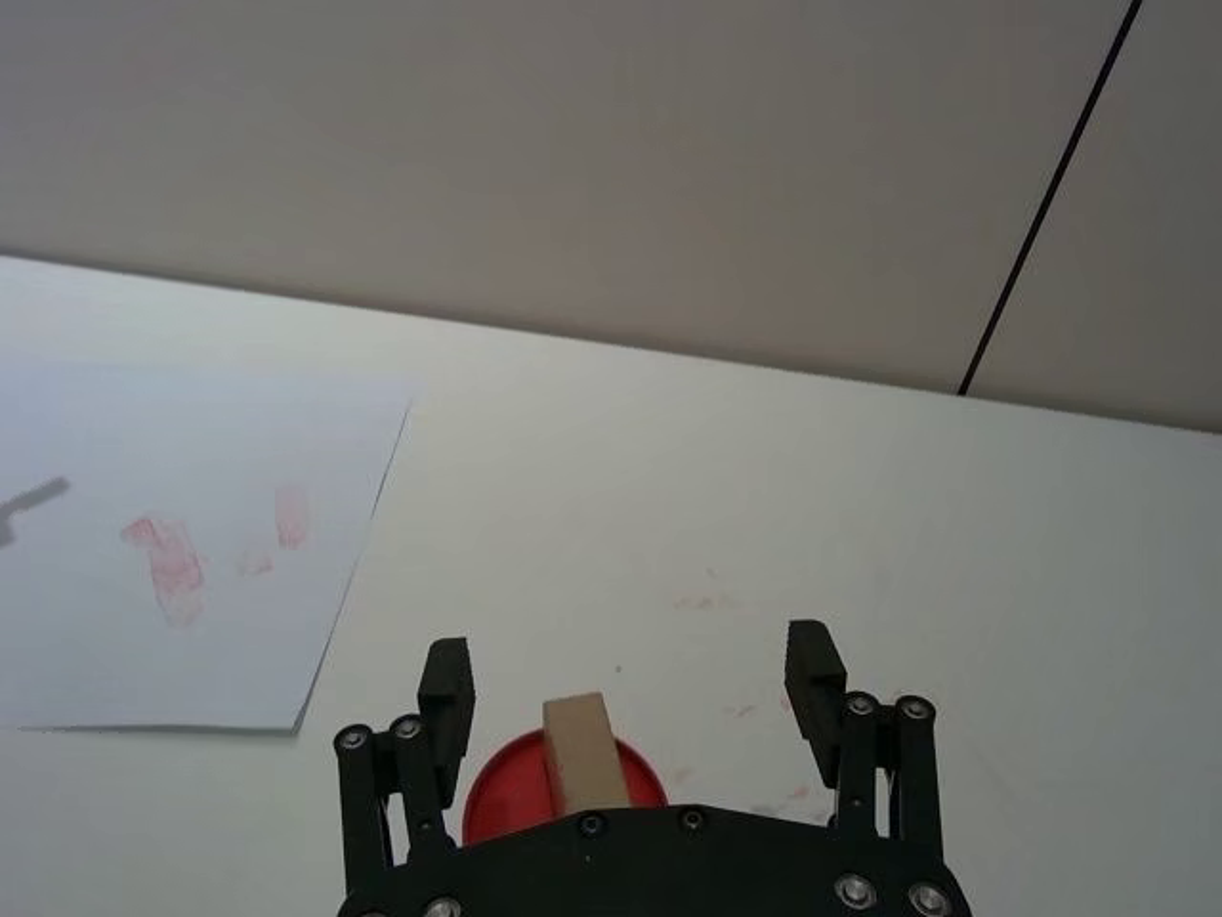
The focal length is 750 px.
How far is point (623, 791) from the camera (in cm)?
20.7
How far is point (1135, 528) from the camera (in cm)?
35.8
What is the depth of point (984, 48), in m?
0.329
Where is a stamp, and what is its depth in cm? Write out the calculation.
Pixel: (583, 751)
Opposite edges: (549, 764), (616, 746)
Apparent size = √((616 − 549)² + (764 − 746)²) = 69 px
Actual size ≈ 2.0 cm
Depth = focal length × actual size / apparent size = 750 × 2.0 / 69 = 21.7 cm
